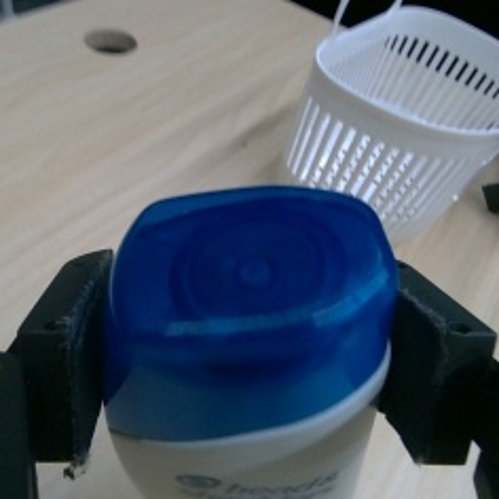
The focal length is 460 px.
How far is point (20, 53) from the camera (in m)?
0.390
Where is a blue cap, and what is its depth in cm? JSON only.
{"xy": [252, 290], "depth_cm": 7.6}
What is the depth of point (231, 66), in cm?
43.3
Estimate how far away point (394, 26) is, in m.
0.320
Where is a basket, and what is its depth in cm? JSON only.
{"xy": [421, 98], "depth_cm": 34.7}
